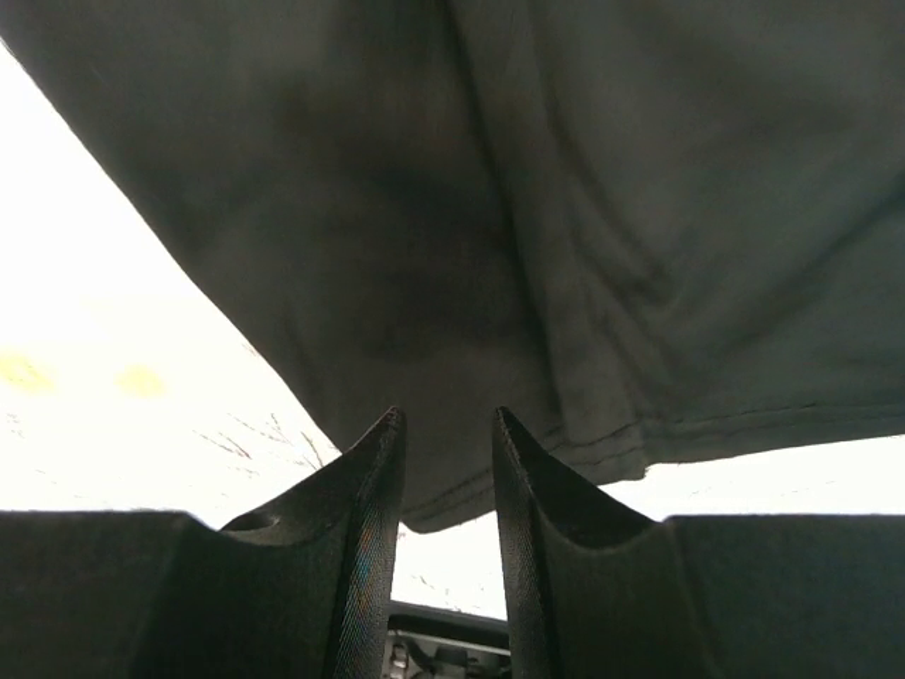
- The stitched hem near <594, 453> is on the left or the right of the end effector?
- Right.
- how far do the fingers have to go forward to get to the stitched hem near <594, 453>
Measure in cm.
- Around 1.2 cm.
